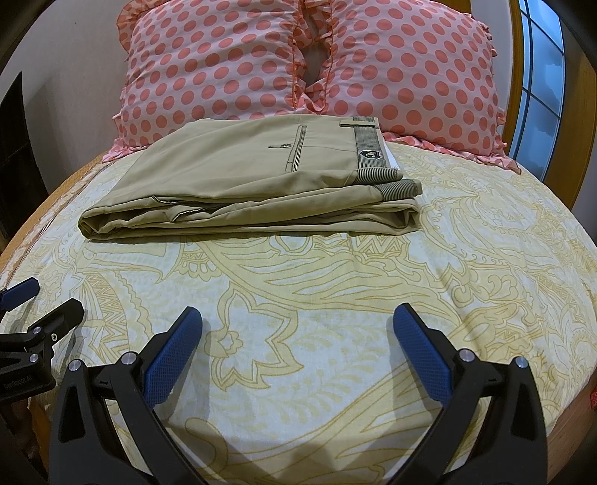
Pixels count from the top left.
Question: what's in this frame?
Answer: A wrist-view shot of black gripper fingers with blue pads over a bed with a yellow patterned cover, a khaki garment and two polka-dot pillows.

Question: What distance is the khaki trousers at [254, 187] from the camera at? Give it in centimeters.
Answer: 16.0 centimeters

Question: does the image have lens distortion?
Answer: yes, wide-angle, curved edges

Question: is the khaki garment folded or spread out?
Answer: It is folded.

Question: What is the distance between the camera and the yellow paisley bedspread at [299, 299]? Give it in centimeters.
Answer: 12.3 centimeters

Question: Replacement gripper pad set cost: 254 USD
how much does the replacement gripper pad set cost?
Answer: 254 USD

